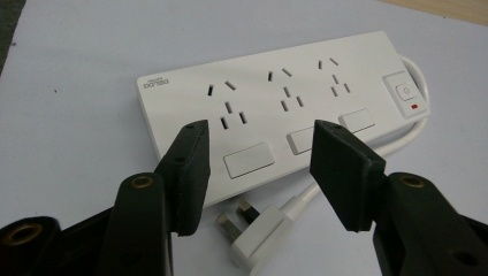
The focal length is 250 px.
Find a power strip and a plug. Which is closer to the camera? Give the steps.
Power strip: at (276, 109), depth: about 16.5 cm
Plug: at (259, 230), depth: about 13.1 cm
Depths: 13.1 < 16.5
Closer: plug
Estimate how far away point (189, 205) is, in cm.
7.7
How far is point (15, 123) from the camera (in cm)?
14.5
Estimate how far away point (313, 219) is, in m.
0.175
